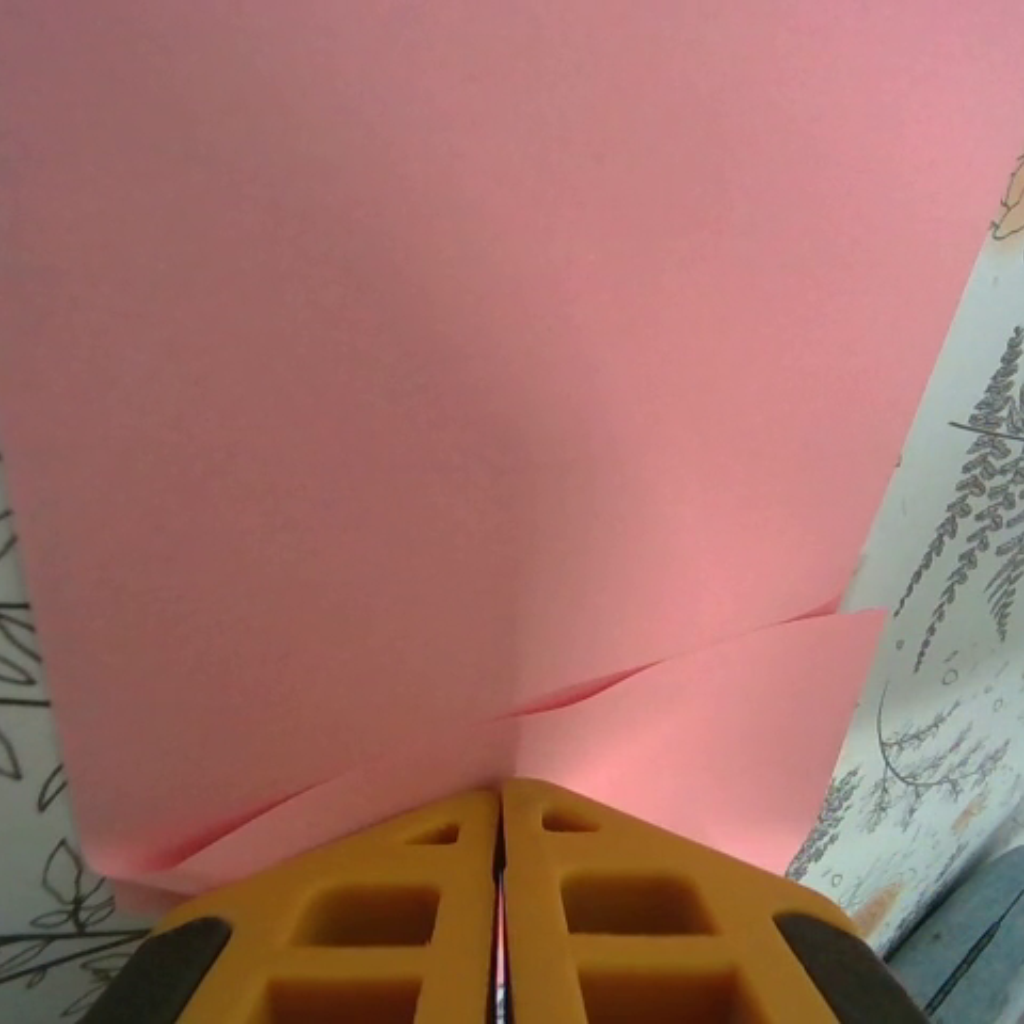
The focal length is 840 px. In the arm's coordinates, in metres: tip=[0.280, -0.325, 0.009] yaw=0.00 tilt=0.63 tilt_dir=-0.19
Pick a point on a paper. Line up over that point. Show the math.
Paper: at (451, 427)
Spot straight below the gripper: (492, 818)
Gap right in the image ≈ -0.004 m
Gap up in the image ≈ 0.050 m
Image right, in the arm's axes = (cos(yaw), sin(yaw)) = (cos(0.00), sin(0.00)) = (1.000, 0.000)
Image up, in the arm's axes = (-sin(yaw), cos(yaw)) = (0.000, 1.000)
Move = gap right × image right + gap up × image up = -0.004 × (1.000, 0.000) + 0.050 × (0.000, 1.000) = (-0.004, 0.050) m
Target = tip + move = (0.280, -0.325) + (-0.004, 0.050) = (0.276, -0.275) m
Distance to move = √((-0.004)² + 0.050²) = 0.050 m
Lined up before the move (within 0.02 m)? 0.050 ≥ 0.02, so no
